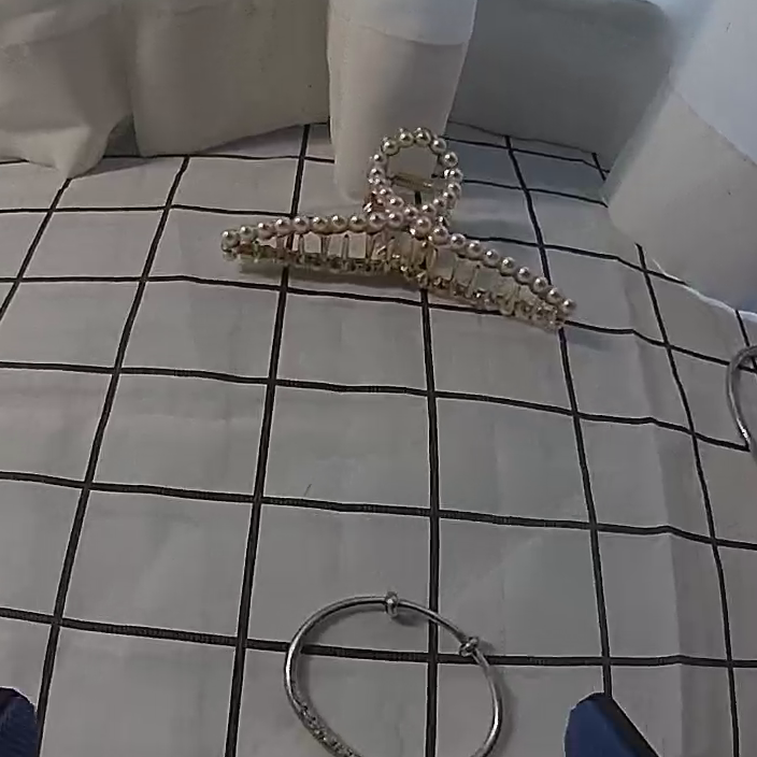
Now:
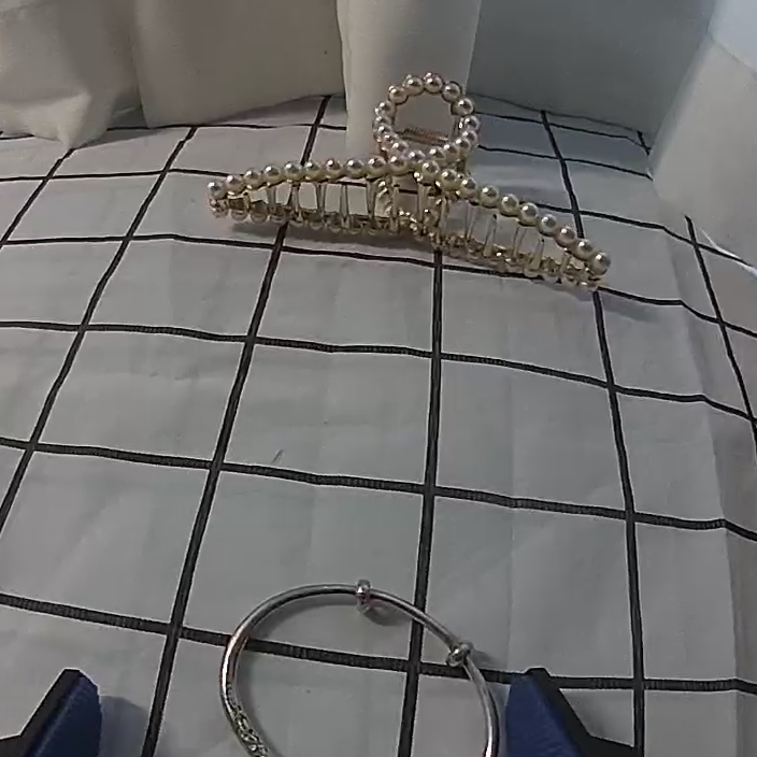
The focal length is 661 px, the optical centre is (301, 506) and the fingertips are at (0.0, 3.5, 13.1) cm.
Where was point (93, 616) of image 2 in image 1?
[171, 635]
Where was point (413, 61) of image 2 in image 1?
[402, 112]
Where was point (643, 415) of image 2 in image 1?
[602, 437]
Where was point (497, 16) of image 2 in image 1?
[473, 56]
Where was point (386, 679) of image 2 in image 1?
[412, 668]
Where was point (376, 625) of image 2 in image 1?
[402, 626]
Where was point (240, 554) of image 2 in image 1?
[286, 573]
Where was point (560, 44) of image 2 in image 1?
[528, 75]
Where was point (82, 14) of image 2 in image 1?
[84, 51]
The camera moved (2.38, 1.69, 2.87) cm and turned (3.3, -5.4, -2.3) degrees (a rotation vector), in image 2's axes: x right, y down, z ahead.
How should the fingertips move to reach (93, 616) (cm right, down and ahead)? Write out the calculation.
Match in image 1: (171, 635)
Lens distortion: small
Corrected for the turn = (171, 635) rotated by (-3.3, 5.4, 2.3) degrees = (228, 669)
Parallax in x = 228 - 93 = 135 px
Pixels from centre = 228 - 301 = -73 px
Depth = (focal length * move right - pixels from centre * move ahead) / parallax = (661 * 2.38 - (-73) * 2.87) / 135 = (1573.18 - (-209.51)) / 135 = 1782.69 / 135 = 13.2 cm
Right of the camera ~ -4.3 cm
Down from the camera ~ 2.3 cm
Offset = (right, down, depth) - fingertips = (-4.3, 2.3, 13.2) - (0.0, 3.5, 13.1) = (-4.3, -1.2, 0.1) cm
Would the fingertips close on that exact spot? maybe
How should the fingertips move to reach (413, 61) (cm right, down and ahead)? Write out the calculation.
Match in image 1: (402, 112)
Lens distortion: too large to triangulate
Depth ~ 17.3 cm
Right of the camera ~ 3.6 cm
Down from the camera ~ -14.1 cm
Offset = (right, down, depth) - fingertips = (3.6, -14.1, 17.3) - (0.0, 3.5, 13.1) = (3.6, -17.6, 4.2) cm
Would the fingertips close on that exact spot? no
